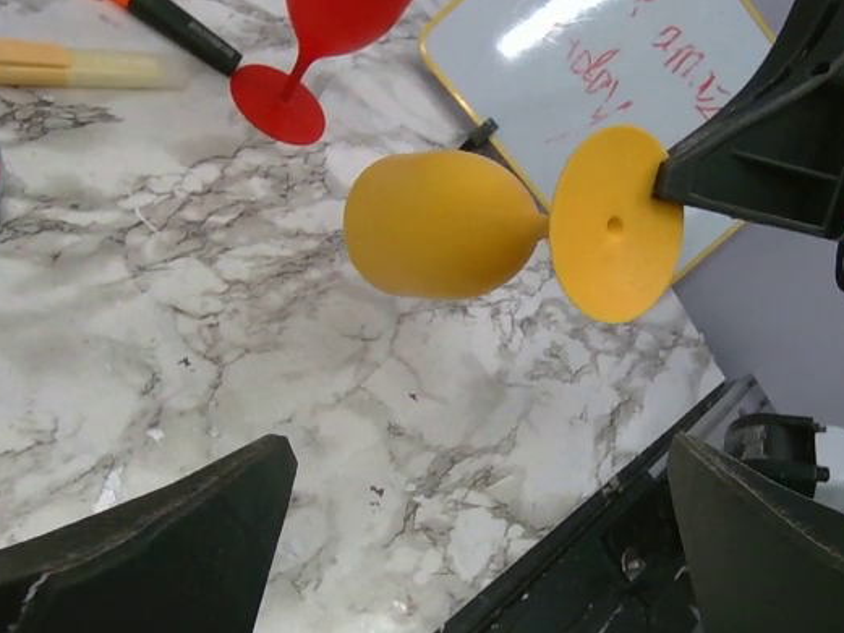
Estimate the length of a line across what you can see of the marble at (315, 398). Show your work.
Physical size ≈ 39.6 cm
Edges: (123, 93), (451, 613)
Size in the image = √((451 − 123)² + (613 − 93)²) = 615 px
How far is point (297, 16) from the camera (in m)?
0.41
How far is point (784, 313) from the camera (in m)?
0.78
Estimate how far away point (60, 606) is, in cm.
7.1
